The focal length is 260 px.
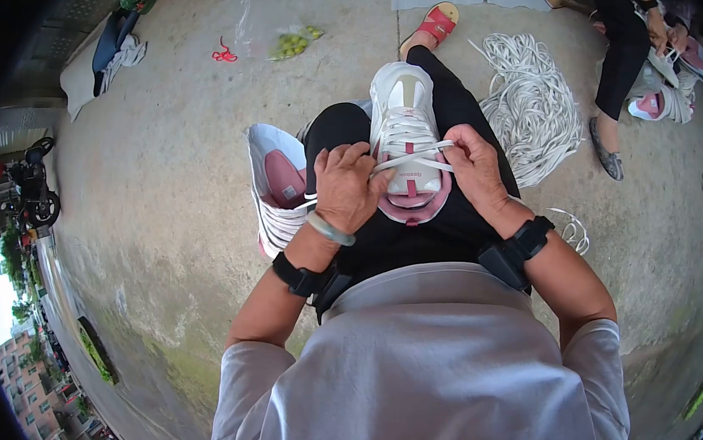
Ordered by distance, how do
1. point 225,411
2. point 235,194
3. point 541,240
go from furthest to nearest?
point 235,194 → point 541,240 → point 225,411

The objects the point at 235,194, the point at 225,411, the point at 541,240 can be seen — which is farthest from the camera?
the point at 235,194

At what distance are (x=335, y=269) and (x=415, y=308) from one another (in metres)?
0.126

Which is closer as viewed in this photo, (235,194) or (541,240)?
(541,240)

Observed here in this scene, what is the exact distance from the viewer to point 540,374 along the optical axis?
0.133m

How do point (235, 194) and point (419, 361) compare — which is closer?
point (419, 361)

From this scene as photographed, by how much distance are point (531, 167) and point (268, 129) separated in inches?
28.15

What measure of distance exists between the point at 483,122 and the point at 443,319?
13.66 inches

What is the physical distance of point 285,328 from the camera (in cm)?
29.8

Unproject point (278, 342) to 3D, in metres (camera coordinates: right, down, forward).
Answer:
(-0.095, 0.152, 0.293)

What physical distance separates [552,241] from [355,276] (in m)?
0.253

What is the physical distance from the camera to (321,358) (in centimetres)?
19.4

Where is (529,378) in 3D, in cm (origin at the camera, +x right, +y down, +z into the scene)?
(13.5, 11.9, 13.5)

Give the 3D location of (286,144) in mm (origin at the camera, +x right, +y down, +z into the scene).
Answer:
(-155, -180, 583)

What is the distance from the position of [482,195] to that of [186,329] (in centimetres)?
152.6

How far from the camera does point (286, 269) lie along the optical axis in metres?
0.295

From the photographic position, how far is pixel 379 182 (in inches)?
12.42

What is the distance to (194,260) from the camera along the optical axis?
1012mm

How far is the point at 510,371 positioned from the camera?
145mm

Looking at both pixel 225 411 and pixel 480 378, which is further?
pixel 225 411

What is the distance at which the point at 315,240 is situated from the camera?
0.292 meters

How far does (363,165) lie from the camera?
11.96 inches

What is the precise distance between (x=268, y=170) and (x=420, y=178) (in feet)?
1.204
